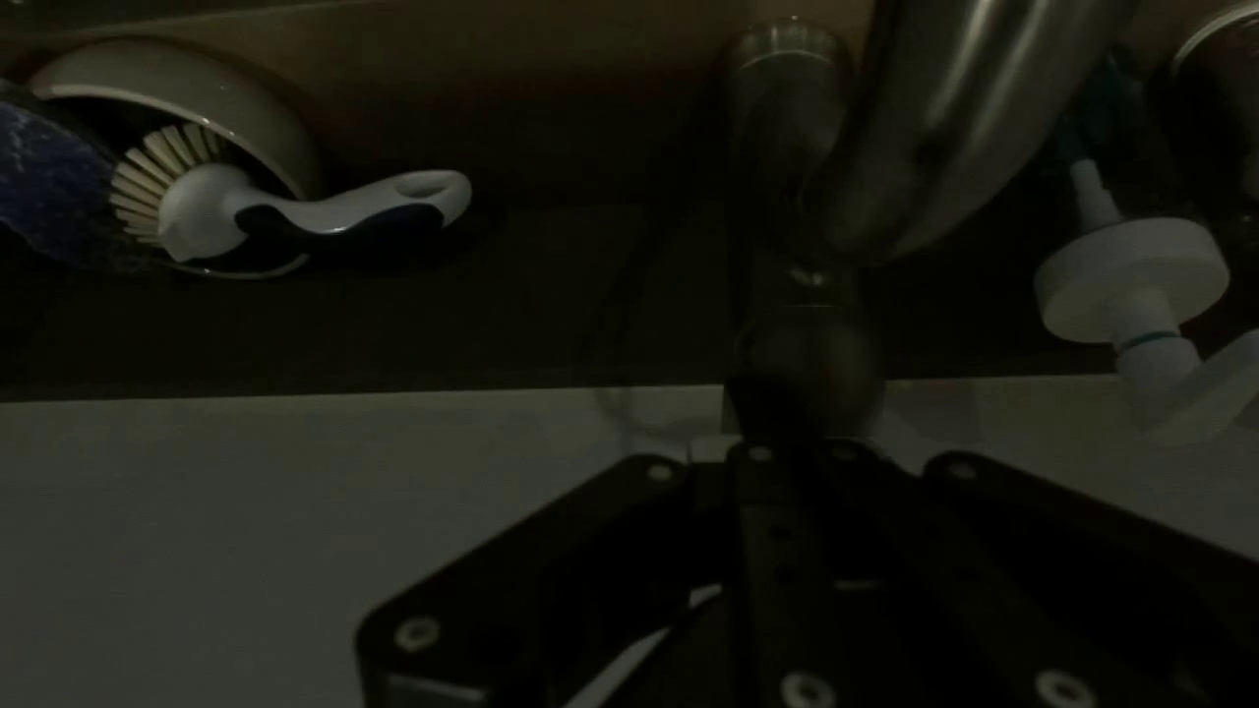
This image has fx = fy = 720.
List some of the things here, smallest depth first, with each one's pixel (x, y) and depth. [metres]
1. metal faucet: [948, 99]; 0.107 m
2. white ceramic bowl: [184, 85]; 0.304 m
3. blue sponge: [55, 177]; 0.312 m
4. white dish brush: [180, 193]; 0.320 m

